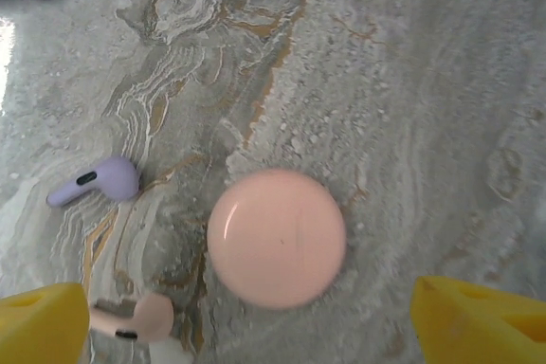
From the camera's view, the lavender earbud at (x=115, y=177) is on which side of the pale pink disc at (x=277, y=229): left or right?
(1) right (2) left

2

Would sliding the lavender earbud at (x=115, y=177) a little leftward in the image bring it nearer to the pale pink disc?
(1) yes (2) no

2

